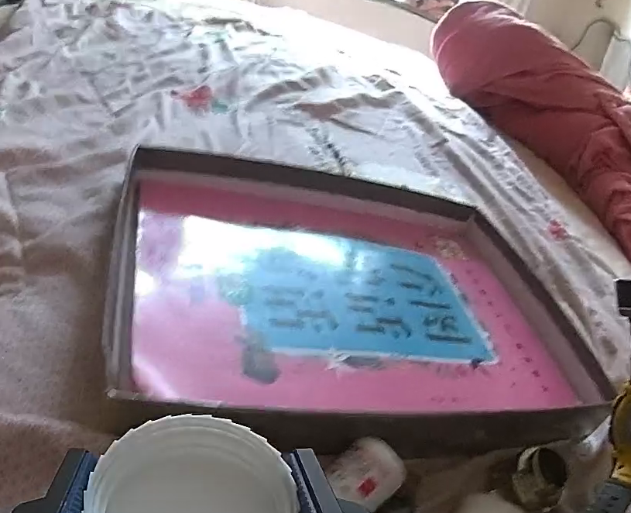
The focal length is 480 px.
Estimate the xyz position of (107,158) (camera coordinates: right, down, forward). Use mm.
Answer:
(-155, -80, 339)

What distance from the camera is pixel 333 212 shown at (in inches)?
15.09

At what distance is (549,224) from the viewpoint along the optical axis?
0.602 m

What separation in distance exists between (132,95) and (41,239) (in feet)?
0.965

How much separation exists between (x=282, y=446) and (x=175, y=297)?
0.343ft

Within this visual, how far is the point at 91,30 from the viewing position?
651 millimetres

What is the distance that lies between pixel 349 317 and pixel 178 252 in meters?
0.108

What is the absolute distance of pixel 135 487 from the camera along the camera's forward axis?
0.290 ft

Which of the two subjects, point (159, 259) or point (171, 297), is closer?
point (171, 297)

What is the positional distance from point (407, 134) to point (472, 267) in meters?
0.337

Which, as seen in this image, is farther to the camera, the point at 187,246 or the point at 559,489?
the point at 187,246

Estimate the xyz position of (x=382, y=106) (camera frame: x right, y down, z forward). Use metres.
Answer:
(0.116, -0.240, 0.742)

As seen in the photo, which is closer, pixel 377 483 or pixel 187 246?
pixel 377 483

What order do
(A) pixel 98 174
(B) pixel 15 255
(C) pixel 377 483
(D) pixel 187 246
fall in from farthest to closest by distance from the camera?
(A) pixel 98 174, (D) pixel 187 246, (B) pixel 15 255, (C) pixel 377 483

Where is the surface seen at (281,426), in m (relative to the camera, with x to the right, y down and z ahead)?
(-0.011, 0.063, 0.170)

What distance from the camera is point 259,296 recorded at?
0.878ft

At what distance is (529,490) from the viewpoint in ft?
0.677

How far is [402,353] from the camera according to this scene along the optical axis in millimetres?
267

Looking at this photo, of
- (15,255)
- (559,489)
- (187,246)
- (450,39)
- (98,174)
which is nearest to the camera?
(559,489)

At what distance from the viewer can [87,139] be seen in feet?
1.197

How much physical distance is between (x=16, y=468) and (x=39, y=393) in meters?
0.044

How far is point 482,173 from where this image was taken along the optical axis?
0.677m

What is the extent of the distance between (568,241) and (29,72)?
27.26 inches
